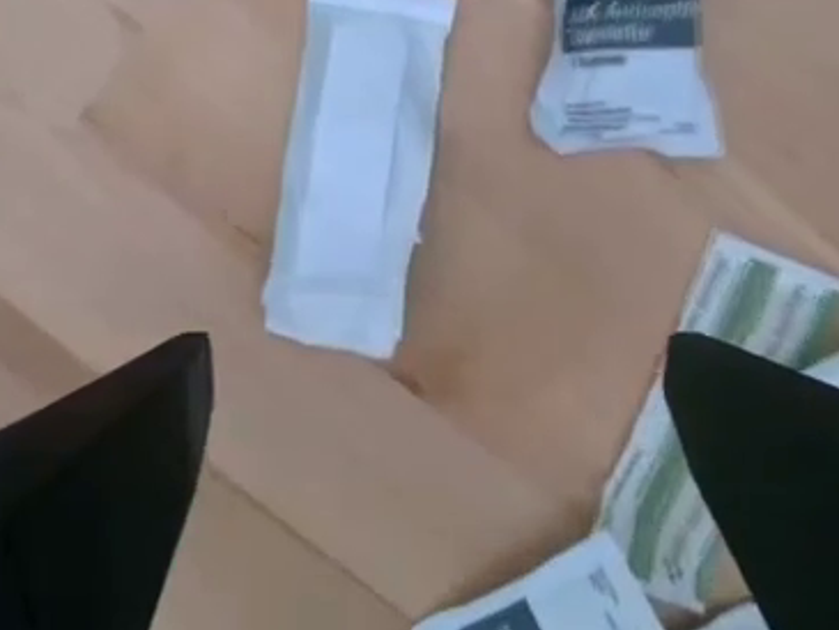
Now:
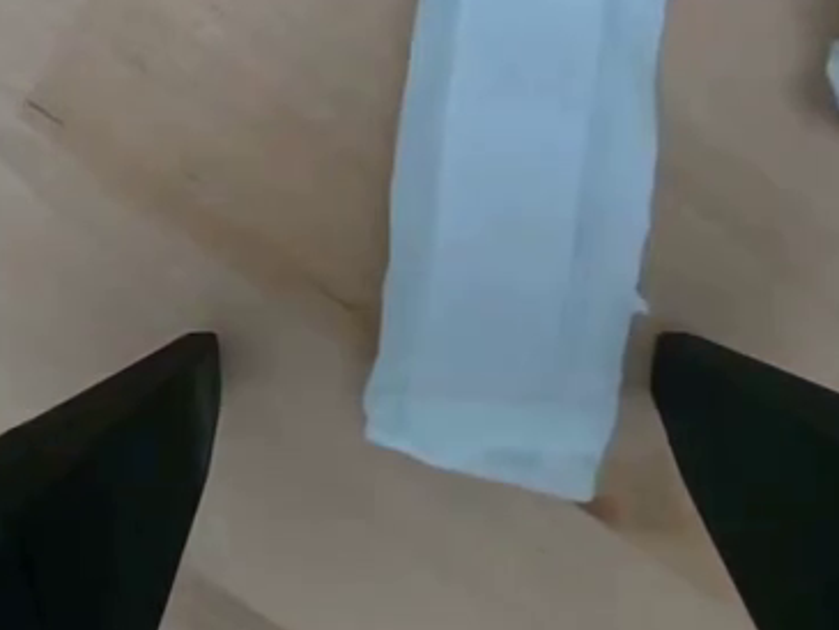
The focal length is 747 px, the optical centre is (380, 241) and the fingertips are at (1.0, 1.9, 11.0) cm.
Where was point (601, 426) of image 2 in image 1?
[396, 310]
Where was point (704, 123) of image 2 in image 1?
[468, 143]
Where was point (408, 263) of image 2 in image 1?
[290, 210]
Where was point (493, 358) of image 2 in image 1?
[337, 270]
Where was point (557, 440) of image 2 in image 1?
[373, 321]
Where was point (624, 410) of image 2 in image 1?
[411, 303]
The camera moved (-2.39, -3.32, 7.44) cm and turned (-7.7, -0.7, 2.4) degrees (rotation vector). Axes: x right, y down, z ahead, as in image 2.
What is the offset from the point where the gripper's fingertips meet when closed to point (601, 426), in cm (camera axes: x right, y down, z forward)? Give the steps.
In image 1: (396, 310)
Lens distortion: small
Without the rotation = (396, 310) rotated by (7.7, 0.7, -2.4) degrees = (406, 209)
Parallax in y = 209 − 426 = -217 px
Pixels from centre = 209 − 241 = -32 px
Depth = (focal length × move down − pixels from centre × move ahead) / parallax = (747 × (-3.32) − (-32) × 7.44) / (-217) = (-2480.04 − (-238.08)) / (-217) = -2241.96 / (-217) = 10.3 cm
Right of the camera = (x − centre x) × depth / focal length = (601 − 380) × 10.3 / 747 = 3.0 cm
Down from the camera = (y − centre y) × depth / focal length = (426 − 241) × 10.3 / 747 = 2.6 cm
Offset = (right, down, depth) − fingertips = (3.0, 2.6, 10.3) − (1.0, 1.9, 11.0) = (2.0, 0.7, -0.7) cm
Is that point where the fingertips would close? maybe
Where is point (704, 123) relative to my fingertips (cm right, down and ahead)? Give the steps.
In image 1: (468, 143)
Lens distortion: small
Without the rotation = (468, 143) rotated by (7.7, 0.7, -2.4) degrees = (473, 34)
Parallax in x = 473 − 704 = -231 px
Pixels from centre = 473 − 380 = 93 px
Depth = (focal length × move right − pixels from centre × move ahead) / parallax = (747 × (-2.39) − 93 × 7.44) / (-231) = (-1785.33 − 691.92) / (-231) = -2477.25 / (-231) = 10.7 cm
Right of the camera = (x − centre x) × depth / focal length = (704 − 380) × 10.7 / 747 = 4.6 cm
Down from the camera = (y − centre y) × depth / focal length = (123 − 241) × 10.7 / 747 = -1.7 cm
Offset = (right, down, depth) − fingertips = (4.6, -1.7, 10.7) − (1.0, 1.9, 11.0) = (3.6, -3.6, -0.3) cm
Is that point where the fingertips would close? no
